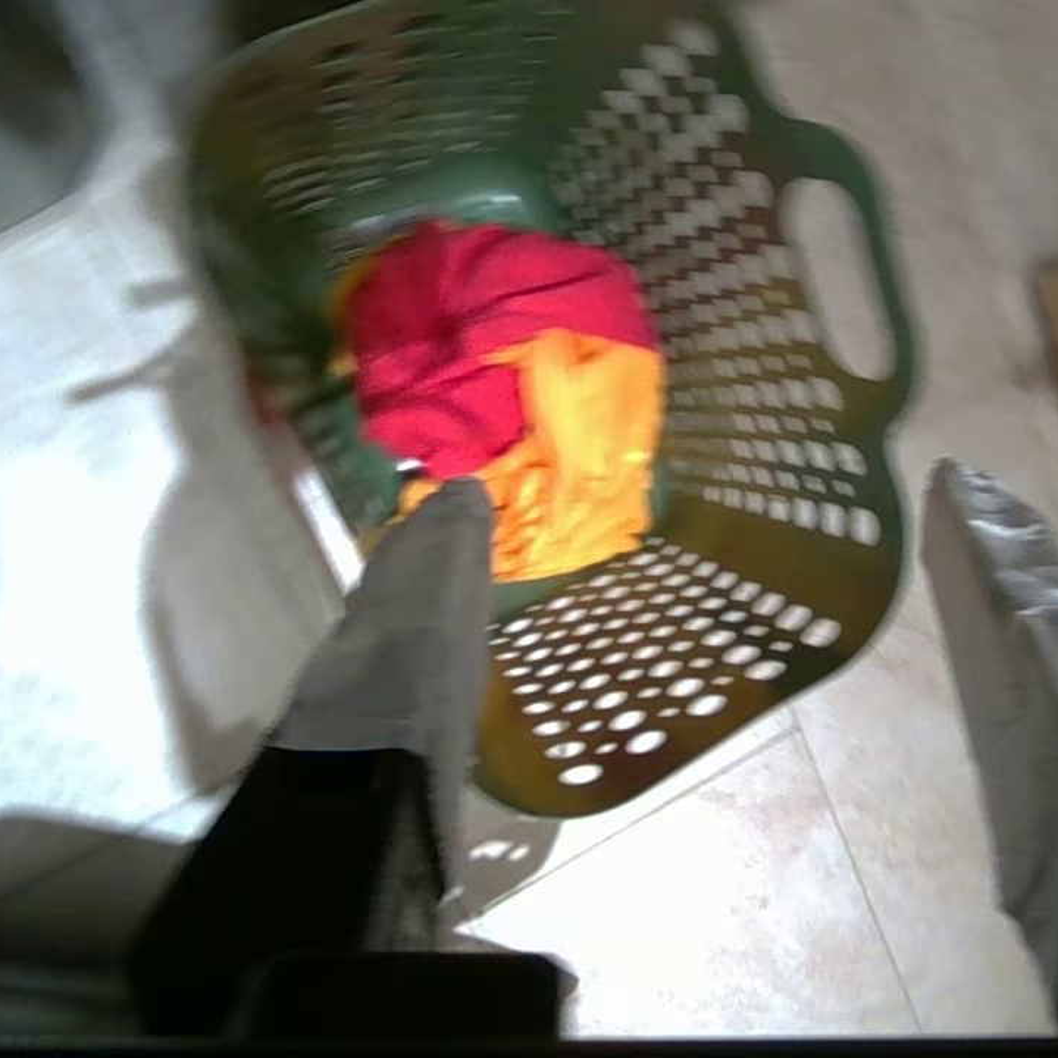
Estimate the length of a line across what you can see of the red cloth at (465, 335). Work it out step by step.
Actual size ≈ 18.9 cm
Edges: (361, 407), (593, 247)
Size in pixels = √((593 - 361)² + (407 - 247)²) = 282 px
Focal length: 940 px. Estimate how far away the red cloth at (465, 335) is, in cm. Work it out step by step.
Distance from the camera = focal length · actual size / size in pixels = 940 · 18.9 / 282 = 63.0 cm
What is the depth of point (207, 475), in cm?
67.1
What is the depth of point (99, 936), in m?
0.67
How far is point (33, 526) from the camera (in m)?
0.64
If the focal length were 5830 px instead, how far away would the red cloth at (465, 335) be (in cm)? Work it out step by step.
Distance from the camera = focal length · actual size / size in pixels = 5830 · 18.9 / 282 = 390.7 cm
